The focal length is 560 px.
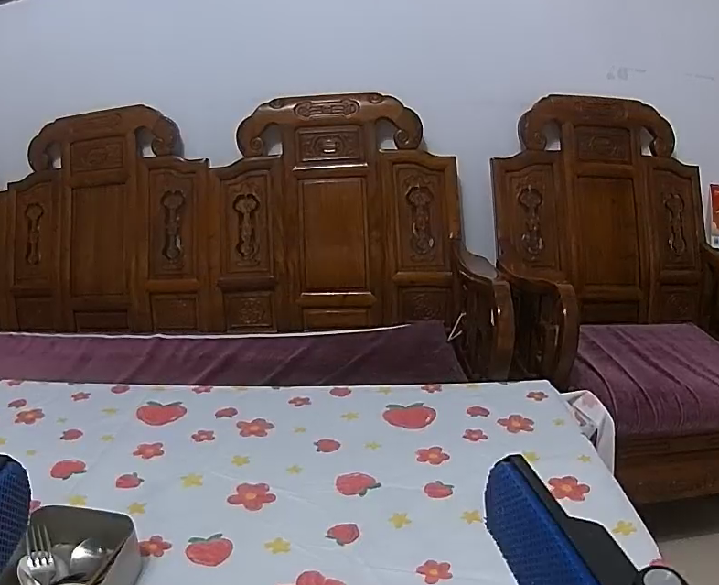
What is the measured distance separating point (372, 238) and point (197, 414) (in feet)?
2.774

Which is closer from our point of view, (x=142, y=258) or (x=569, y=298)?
(x=569, y=298)

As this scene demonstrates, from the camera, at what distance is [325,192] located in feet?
5.092

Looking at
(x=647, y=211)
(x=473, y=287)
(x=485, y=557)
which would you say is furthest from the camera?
(x=647, y=211)

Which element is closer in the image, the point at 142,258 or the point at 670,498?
the point at 670,498

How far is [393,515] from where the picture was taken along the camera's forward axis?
59.5 centimetres

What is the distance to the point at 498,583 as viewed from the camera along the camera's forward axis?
0.481 metres

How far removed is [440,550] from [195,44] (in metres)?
1.505

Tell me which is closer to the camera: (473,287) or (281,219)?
(473,287)

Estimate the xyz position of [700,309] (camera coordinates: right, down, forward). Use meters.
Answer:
(1.048, 0.044, 1.490)

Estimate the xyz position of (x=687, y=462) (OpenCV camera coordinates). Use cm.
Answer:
(69.7, 33.7, 99.0)

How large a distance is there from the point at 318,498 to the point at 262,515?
2.82 inches

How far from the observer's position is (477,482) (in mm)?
653

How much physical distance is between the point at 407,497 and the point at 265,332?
37.56 inches

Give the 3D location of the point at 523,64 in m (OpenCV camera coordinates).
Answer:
(0.501, -0.657, 1.511)

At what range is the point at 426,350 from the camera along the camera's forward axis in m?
1.365

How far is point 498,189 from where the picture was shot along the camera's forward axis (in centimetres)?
155.0

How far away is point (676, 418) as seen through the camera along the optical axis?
0.973 m

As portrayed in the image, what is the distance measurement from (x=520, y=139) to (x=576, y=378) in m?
0.767

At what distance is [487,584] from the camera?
483 mm

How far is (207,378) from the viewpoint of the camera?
4.004 feet

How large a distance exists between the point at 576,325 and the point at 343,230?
0.759 meters

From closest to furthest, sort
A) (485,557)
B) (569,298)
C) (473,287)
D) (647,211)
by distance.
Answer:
(485,557), (569,298), (473,287), (647,211)
